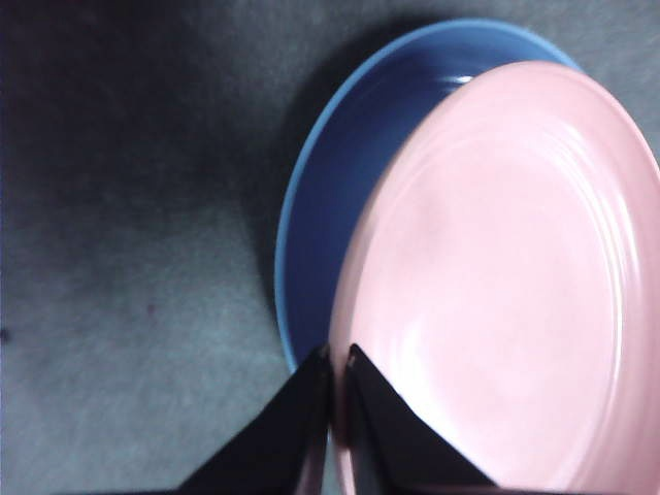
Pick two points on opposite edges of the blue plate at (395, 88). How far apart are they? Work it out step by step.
True size ~ 15.6 cm
Edges: (275, 276), (509, 23)
Apparent size = sqrt((509 - 275)**2 + (276 - 23)**2) = 345 px
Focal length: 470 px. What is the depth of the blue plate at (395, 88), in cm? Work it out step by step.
Depth = focal length * true size / apparent size = 470 * 15.6 / 345 = 21.3 cm
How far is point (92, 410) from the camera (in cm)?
16.1
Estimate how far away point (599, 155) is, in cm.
19.8
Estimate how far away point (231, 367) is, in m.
0.18
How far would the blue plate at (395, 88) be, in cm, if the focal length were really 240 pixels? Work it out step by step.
Depth = focal length * true size / apparent size = 240 * 15.6 / 345 = 10.9 cm
